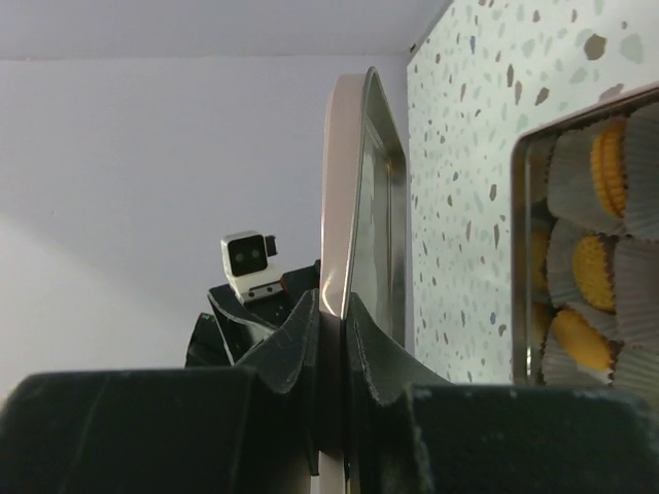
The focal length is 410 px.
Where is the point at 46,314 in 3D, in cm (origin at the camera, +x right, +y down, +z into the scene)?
(-57.5, 12.1, 79.1)

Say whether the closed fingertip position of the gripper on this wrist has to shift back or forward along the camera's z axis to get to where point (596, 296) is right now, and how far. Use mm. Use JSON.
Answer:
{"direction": "forward", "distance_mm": 79}

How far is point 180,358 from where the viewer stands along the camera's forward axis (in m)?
0.819

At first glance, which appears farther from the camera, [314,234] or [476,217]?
[314,234]

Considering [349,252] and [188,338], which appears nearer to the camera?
[349,252]

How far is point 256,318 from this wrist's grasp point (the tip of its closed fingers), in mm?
213

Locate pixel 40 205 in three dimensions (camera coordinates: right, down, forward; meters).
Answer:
(-0.568, -0.092, 0.765)

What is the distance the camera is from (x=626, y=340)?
0.690 ft

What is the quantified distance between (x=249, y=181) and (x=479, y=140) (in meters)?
0.473

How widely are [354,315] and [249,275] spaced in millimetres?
315

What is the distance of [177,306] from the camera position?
807mm

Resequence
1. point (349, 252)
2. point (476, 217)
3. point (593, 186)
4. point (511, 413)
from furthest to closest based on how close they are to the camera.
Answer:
point (476, 217) → point (593, 186) → point (349, 252) → point (511, 413)

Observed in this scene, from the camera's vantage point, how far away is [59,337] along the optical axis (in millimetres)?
799

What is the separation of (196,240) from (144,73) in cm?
32.4

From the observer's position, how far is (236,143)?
0.776 meters

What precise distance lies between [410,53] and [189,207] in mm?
508

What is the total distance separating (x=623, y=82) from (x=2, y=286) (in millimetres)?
999

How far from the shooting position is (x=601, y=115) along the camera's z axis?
8.24 inches

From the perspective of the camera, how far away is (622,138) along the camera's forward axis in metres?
0.194

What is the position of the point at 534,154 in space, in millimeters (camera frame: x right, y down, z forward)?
(126, -63, 257)

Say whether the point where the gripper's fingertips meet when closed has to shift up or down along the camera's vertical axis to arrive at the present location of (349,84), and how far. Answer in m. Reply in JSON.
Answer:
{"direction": "up", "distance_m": 0.072}

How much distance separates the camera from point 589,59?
268 millimetres

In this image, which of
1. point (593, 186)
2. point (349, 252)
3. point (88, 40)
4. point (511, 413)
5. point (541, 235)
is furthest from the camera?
point (88, 40)

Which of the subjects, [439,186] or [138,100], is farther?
[138,100]

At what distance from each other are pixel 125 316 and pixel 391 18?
28.57 inches

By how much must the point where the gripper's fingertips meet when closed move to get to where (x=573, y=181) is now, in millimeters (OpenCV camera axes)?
(137, -59, 82)

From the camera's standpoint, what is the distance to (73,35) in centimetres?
64.7
